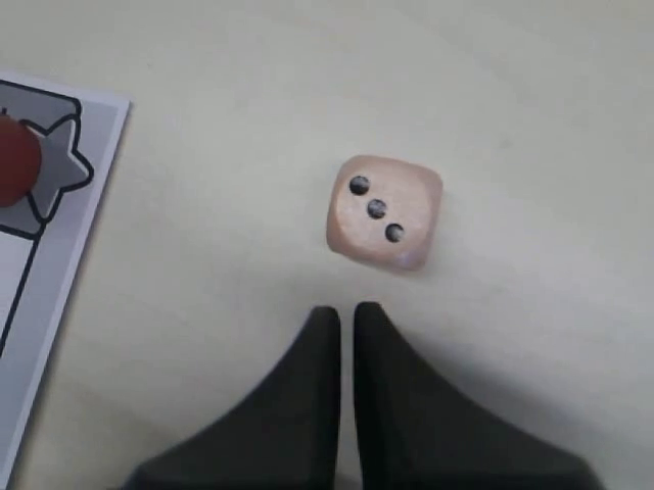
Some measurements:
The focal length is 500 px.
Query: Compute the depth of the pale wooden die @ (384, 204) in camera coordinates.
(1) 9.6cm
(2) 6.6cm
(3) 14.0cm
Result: (3) 14.0cm
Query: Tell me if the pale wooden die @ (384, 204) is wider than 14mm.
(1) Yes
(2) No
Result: (1) Yes
